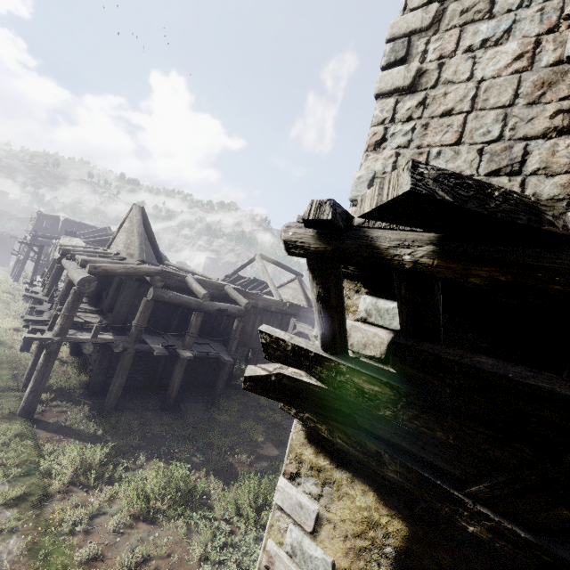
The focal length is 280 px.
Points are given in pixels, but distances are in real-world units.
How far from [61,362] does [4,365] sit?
2.29 meters

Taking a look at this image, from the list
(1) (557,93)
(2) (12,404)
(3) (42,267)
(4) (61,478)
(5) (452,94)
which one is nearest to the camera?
(1) (557,93)

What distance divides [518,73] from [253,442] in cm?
1278

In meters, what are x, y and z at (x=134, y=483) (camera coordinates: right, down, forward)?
(-3.79, 5.00, 7.19)

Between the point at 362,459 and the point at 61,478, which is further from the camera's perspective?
the point at 61,478

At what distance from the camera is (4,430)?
8.38 m

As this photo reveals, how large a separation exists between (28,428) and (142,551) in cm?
594

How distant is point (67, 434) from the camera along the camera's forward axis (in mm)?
9281

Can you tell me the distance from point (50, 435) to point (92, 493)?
3.20m

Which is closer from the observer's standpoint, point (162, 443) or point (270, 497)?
point (270, 497)

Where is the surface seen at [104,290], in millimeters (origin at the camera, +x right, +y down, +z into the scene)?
(-9937, 319, 15703)

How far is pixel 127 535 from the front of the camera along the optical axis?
6.19 meters

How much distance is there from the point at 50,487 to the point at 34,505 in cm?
58

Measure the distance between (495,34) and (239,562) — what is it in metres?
9.96

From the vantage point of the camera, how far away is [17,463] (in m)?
7.16

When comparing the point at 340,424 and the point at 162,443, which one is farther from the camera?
the point at 162,443

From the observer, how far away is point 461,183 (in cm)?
118

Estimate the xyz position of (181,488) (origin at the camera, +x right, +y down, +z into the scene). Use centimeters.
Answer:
(-271, 532, 745)

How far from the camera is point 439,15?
156 inches

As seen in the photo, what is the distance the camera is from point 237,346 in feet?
55.5

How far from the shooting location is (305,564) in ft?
12.3

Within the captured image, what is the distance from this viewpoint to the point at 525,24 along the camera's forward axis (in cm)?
335

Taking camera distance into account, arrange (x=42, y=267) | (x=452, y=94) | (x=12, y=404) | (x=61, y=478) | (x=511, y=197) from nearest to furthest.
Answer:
(x=511, y=197) < (x=452, y=94) < (x=61, y=478) < (x=12, y=404) < (x=42, y=267)
